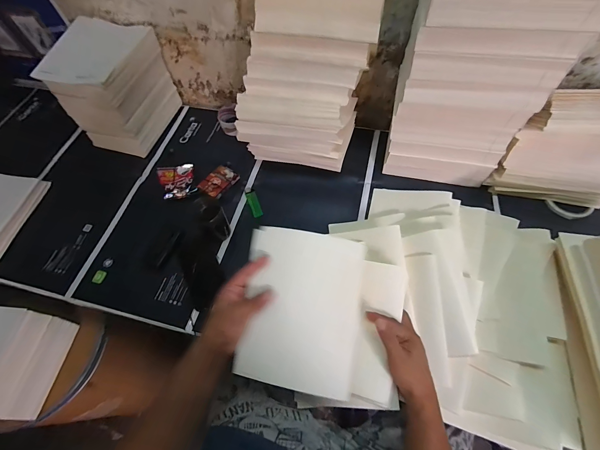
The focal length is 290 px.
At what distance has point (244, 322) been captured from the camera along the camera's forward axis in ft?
1.375

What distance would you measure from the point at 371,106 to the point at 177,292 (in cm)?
64.4

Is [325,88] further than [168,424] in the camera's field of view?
Yes

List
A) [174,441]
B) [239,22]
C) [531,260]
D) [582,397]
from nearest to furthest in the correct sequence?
[174,441] → [582,397] → [531,260] → [239,22]

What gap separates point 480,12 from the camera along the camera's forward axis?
1.275 ft

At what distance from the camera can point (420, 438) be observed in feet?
1.276

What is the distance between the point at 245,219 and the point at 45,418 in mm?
725

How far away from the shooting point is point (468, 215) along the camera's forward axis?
1.893 ft

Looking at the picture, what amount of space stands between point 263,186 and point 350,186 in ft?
0.691

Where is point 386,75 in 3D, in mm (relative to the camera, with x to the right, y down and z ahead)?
(200, -345, 660)

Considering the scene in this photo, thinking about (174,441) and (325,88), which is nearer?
(174,441)

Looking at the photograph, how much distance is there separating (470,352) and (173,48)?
94.1 cm

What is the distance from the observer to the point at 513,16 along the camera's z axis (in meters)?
0.385

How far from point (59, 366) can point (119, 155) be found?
2.035ft

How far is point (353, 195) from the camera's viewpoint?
674mm

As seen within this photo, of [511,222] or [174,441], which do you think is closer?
[174,441]

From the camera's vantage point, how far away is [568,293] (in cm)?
45.8

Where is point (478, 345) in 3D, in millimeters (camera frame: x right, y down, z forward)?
(295, 200, 473)

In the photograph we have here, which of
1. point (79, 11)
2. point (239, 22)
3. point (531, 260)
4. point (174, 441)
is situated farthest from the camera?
point (79, 11)

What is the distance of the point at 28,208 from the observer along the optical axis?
27.64 inches

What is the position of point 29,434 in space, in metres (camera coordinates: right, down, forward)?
(-1.157, 0.897, 1.220)

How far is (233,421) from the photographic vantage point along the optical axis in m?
0.496

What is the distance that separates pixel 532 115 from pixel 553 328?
1.163ft
